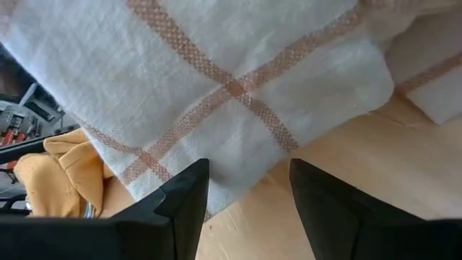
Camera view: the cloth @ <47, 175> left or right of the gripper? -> The cloth @ <47, 175>? left.
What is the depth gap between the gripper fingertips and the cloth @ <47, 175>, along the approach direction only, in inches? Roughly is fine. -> Close to 8 inches.
